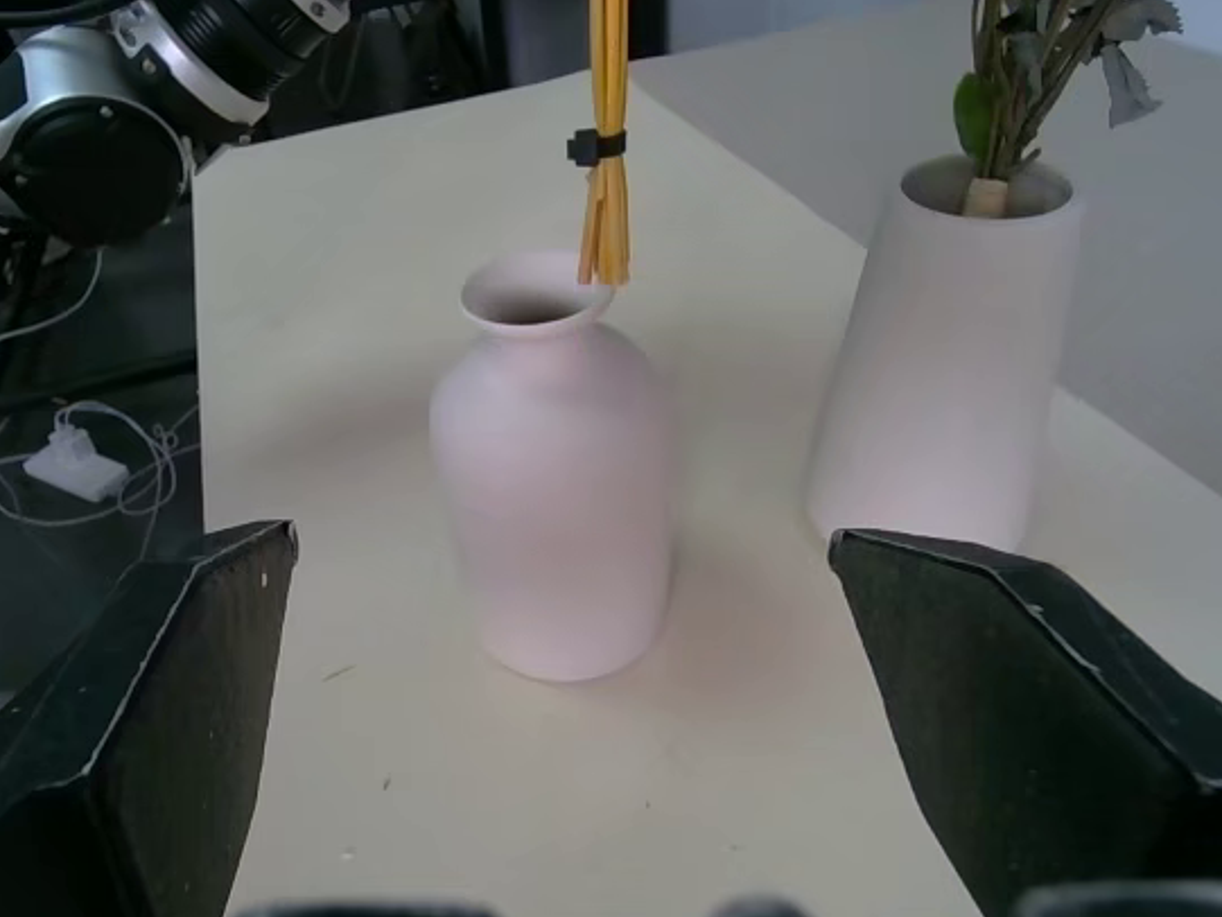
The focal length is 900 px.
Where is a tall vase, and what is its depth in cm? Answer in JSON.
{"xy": [550, 421], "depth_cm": 24.8}
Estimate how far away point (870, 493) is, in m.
0.313
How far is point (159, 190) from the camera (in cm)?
33.8
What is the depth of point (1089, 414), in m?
0.392
